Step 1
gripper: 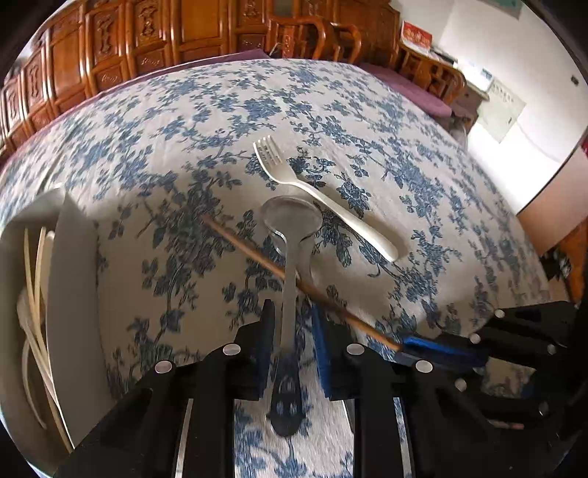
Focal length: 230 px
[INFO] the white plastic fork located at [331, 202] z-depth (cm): 17.3
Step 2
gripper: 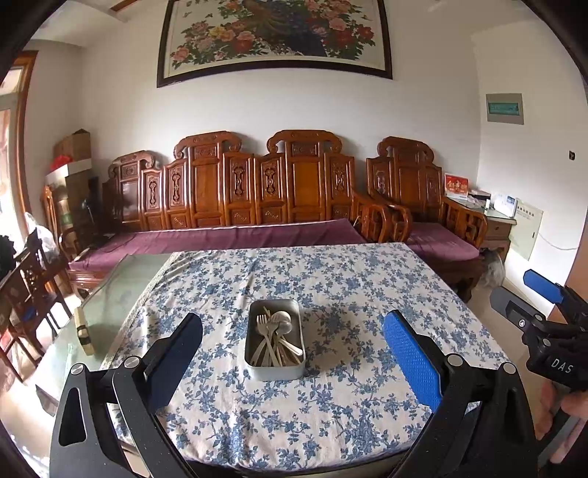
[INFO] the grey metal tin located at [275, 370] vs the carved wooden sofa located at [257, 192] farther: carved wooden sofa
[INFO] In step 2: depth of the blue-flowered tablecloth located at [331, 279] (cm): 73.8
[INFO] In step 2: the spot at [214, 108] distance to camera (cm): 132.4
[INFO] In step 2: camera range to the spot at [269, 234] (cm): 137.1
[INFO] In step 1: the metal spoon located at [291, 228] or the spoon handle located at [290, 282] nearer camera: spoon handle
